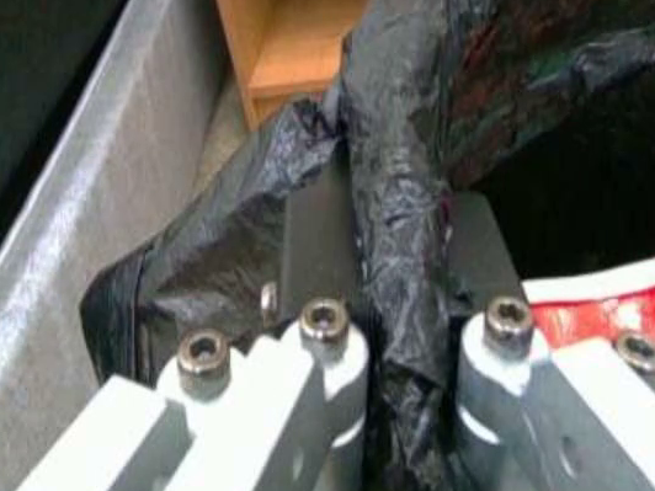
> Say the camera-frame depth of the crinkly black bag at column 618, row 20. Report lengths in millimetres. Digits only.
176
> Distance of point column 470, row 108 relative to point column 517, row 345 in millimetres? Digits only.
89
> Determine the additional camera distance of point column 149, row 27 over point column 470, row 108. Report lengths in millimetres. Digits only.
458
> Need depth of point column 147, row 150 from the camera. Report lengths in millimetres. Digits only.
602
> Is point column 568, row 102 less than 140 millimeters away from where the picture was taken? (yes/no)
No
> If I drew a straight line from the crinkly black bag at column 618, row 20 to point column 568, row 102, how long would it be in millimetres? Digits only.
23
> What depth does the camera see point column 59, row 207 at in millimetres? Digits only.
480
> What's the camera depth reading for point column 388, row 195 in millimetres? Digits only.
101
